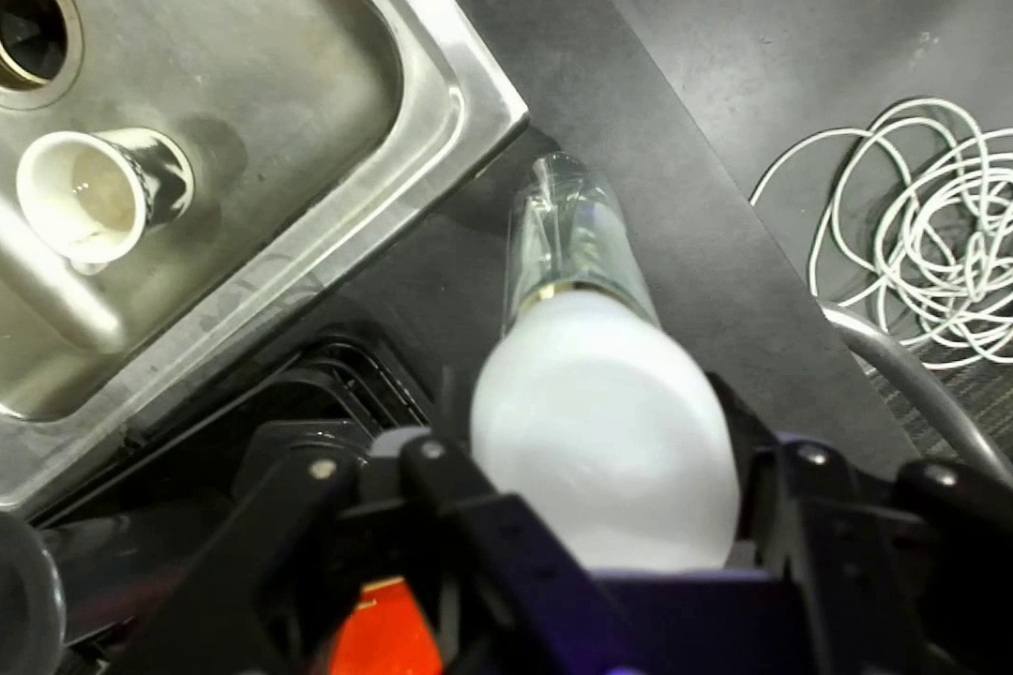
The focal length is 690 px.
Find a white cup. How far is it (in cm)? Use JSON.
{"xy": [103, 184], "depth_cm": 48.9}
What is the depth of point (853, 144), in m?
1.155
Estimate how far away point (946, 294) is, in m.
1.199
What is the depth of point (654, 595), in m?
0.091
